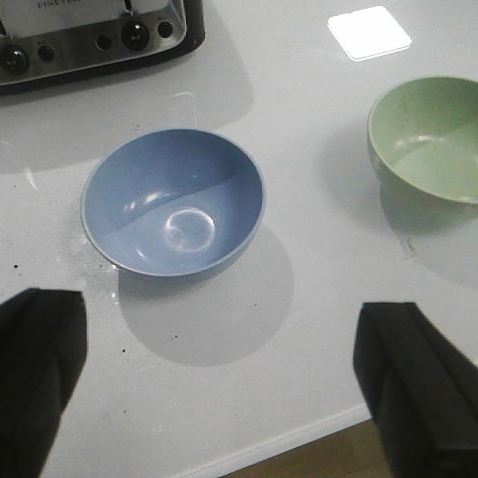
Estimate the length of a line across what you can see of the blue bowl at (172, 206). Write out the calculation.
Physical size ≈ 13.3 cm
Edge pixels: (82, 203), (264, 203)
Size in pixels = 264 - 82 = 182 px
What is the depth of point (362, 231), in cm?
39.8
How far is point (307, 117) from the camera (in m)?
0.47
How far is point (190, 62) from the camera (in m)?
0.53
